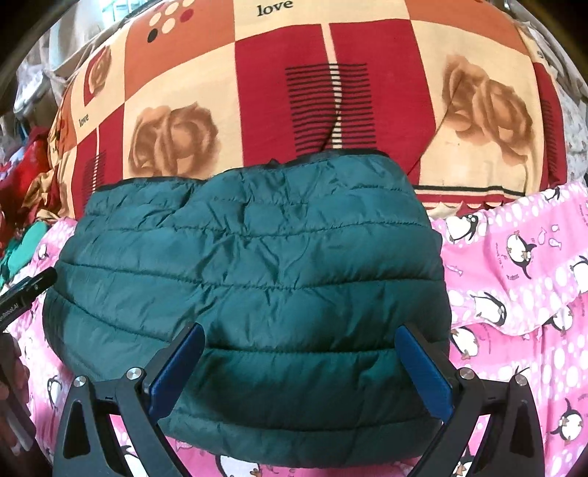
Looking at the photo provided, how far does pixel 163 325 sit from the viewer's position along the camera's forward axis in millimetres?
121

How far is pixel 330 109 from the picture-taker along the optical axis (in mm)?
234

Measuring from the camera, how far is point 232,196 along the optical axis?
0.191 m

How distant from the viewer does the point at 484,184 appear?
219 millimetres

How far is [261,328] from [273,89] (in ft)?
0.925

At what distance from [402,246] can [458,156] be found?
8.15 inches

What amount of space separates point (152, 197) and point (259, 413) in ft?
0.715

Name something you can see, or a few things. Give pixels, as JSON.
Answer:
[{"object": "pink blanket", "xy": [515, 294]}]

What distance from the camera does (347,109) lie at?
9.08 inches

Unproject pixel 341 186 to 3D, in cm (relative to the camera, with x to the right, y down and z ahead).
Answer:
(3.9, -6.3, 18.3)

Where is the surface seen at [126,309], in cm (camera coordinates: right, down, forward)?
(-12.1, 3.5, 12.6)

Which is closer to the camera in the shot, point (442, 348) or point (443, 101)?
point (442, 348)

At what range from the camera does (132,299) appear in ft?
0.428

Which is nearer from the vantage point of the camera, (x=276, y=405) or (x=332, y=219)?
(x=276, y=405)

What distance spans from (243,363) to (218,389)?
22mm

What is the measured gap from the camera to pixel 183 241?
0.155 m

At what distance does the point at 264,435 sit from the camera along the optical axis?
94mm

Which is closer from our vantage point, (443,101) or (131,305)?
(131,305)
